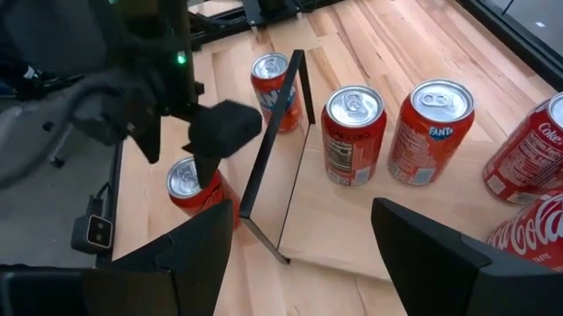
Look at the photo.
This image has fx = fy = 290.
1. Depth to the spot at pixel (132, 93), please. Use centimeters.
Its depth is about 20.7 cm.
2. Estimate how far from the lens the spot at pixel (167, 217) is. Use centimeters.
44.0 cm from the camera.
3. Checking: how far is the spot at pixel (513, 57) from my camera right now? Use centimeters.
48.3 cm, roughly.
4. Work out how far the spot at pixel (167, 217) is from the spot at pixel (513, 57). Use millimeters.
Estimated: 633 mm.
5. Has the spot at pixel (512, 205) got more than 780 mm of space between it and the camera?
Nope.
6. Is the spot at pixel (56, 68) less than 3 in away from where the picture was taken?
Nope.
